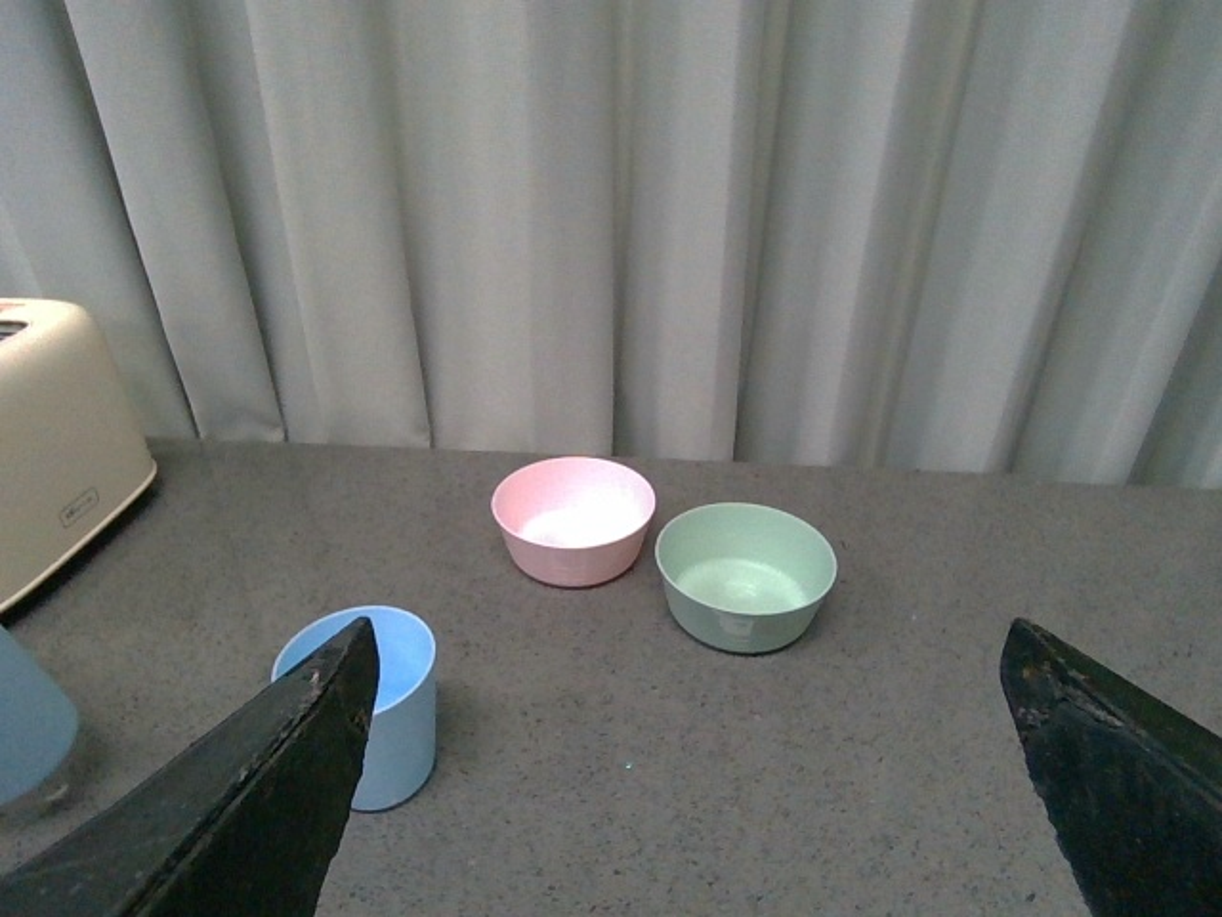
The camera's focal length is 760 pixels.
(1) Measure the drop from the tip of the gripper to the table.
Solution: 28.2 centimetres
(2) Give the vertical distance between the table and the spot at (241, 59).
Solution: 32.8 centimetres
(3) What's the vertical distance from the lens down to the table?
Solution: 35.2 centimetres
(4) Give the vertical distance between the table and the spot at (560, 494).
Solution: 2.3 centimetres
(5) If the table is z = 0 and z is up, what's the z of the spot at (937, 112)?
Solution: 29.6 centimetres
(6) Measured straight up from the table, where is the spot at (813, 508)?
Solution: 0.0 centimetres
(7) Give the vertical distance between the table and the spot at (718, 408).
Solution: 5.1 centimetres
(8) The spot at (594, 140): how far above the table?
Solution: 27.5 centimetres
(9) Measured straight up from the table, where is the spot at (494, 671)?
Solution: 0.0 centimetres
